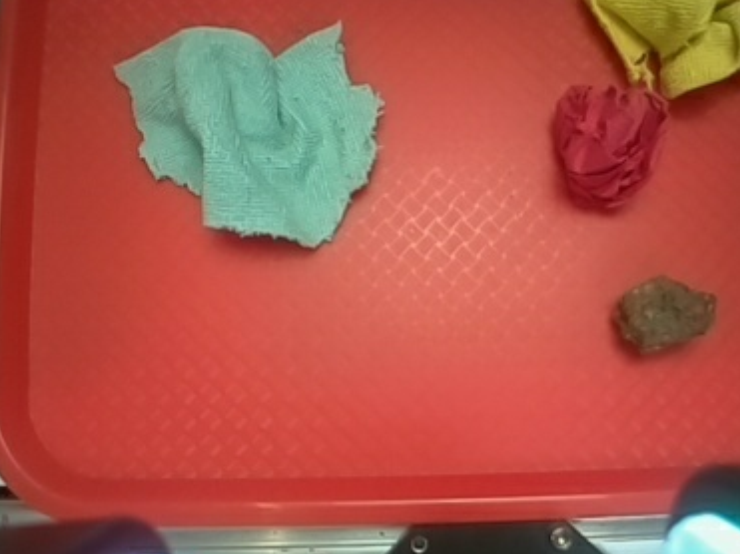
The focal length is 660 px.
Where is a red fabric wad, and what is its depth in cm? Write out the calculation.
Location: (607, 144)
Edge pixels: (587, 209), (617, 87)
Size in the image = sqrt((617 - 587)**2 + (209 - 87)**2) = 126 px
True size ~ 5.6 cm
Depth = focal length * true size / size in the image = 660 * 5.6 / 126 = 29.3 cm
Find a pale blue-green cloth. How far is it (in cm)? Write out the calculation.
Location: (256, 124)
Edge pixels: (142, 141), (375, 135)
Size in the image = sqrt((375 - 142)**2 + (141 - 135)**2) = 233 px
True size ~ 11.4 cm
Depth = focal length * true size / size in the image = 660 * 11.4 / 233 = 32.3 cm
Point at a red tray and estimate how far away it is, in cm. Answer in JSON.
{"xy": [425, 383], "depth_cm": 30.4}
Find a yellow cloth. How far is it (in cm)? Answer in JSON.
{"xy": [677, 16], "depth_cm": 28.3}
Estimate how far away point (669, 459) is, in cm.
30.0
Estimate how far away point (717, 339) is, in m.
0.305
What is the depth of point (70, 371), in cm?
30.7
